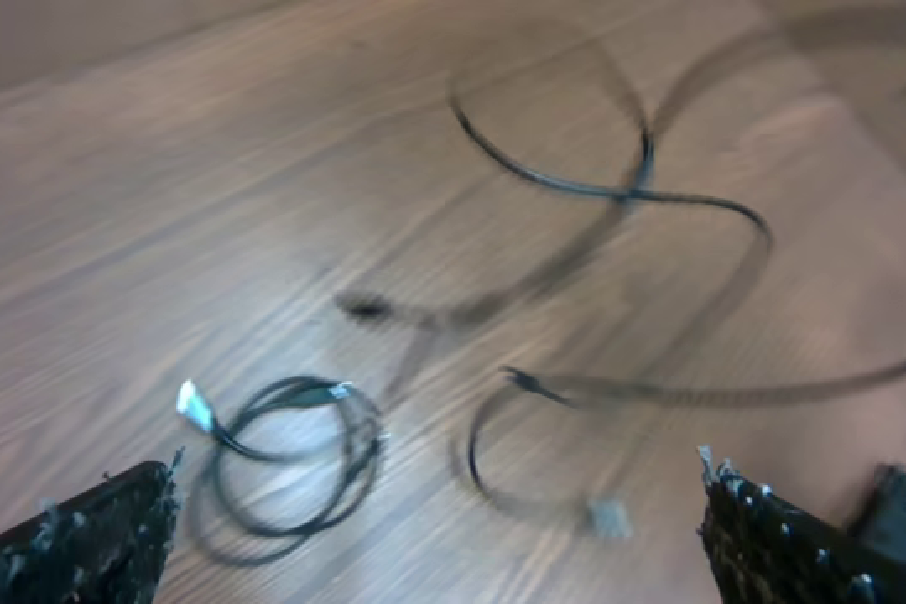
Input: How far into the scene is the silver plug @ x=193, y=405, counting from the camera (m)?
Output: Looking through the camera, the silver plug @ x=193, y=405 is about 0.395 metres away.
Input: How far should the hand move laterally to line up with the silver plug @ x=193, y=405 (m)?
Output: Laterally, the silver plug @ x=193, y=405 lies away from the gripper tips by 0.183 metres left.
